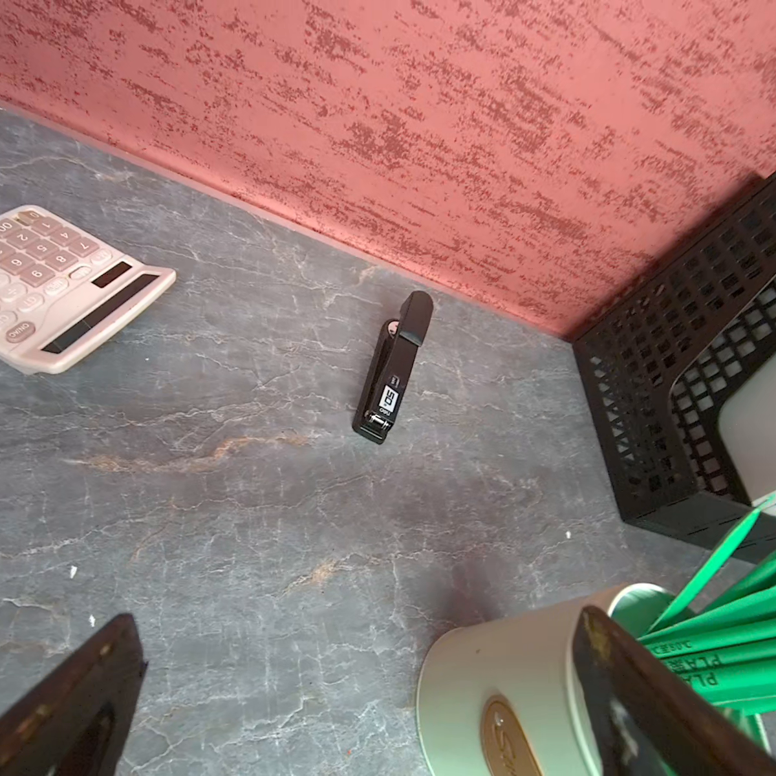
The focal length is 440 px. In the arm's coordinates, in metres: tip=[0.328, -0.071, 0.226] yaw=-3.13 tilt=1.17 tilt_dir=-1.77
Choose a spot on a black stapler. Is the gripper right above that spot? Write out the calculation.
Black stapler: at (392, 370)
Where the gripper would land: (196, 699)
Gap right in the picture: about 0.116 m
Gap up in the picture: about 0.231 m
Picture right, in the arm's axes = (cos(yaw), sin(yaw)) = (cos(-3.13), sin(-3.13)) = (-1.000, -0.012)
Picture up, in the arm's axes = (-sin(yaw), cos(yaw)) = (0.012, -1.000)
Move = gap right * picture right + gap up * picture up = 0.116 * (-1.000, -0.012) + 0.231 * (0.012, -1.000) = (-0.113, -0.232) m
New position = tip + move = (0.328, -0.071) + (-0.113, -0.232) = (0.215, -0.303) m
Length of the move = sqrt((-0.113)^2 + (-0.232)^2) = 0.258 m
Lined up (within 0.02 m)? 0.258 >= 0.02, so no
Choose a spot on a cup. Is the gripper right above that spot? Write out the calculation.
Cup: at (499, 679)
Where the gripper would land: (196, 699)
Gap right in the picture: about 0.139 m
Gap up in the picture: about 0.005 m
Picture right, in the arm's axes = (cos(yaw), sin(yaw)) = (cos(-3.13), sin(-3.13)) = (-1.000, -0.012)
Picture up, in the arm's axes = (-sin(yaw), cos(yaw)) = (0.012, -1.000)
Move = gap right * picture right + gap up * picture up = 0.139 * (-1.000, -0.012) + 0.005 * (0.012, -1.000) = (-0.139, -0.007) m
New position = tip + move = (0.328, -0.071) + (-0.139, -0.007) = (0.189, -0.078) m
Length of the move = sqrt((-0.139)^2 + (-0.007)^2) = 0.139 m
Lined up (within 0.02 m)? 0.139 >= 0.02, so no
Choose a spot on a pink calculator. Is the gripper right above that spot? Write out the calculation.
Pink calculator: at (30, 289)
Where the gripper would land: (196, 699)
Gap right in the picture: about -0.164 m
Gap up in the picture: about 0.222 m
Picture right, in the arm's axes = (cos(yaw), sin(yaw)) = (cos(-3.13), sin(-3.13)) = (-1.000, -0.012)
Picture up, in the arm's axes = (-sin(yaw), cos(yaw)) = (0.012, -1.000)
Move = gap right * picture right + gap up * picture up = -0.164 * (-1.000, -0.012) + 0.222 * (0.012, -1.000) = (0.167, -0.220) m
New position = tip + move = (0.328, -0.071) + (0.167, -0.220) = (0.495, -0.291) m
Length of the move = sqrt(0.167^2 + (-0.220)^2) = 0.276 m
Lined up (within 0.02 m)? 0.276 >= 0.02, so no
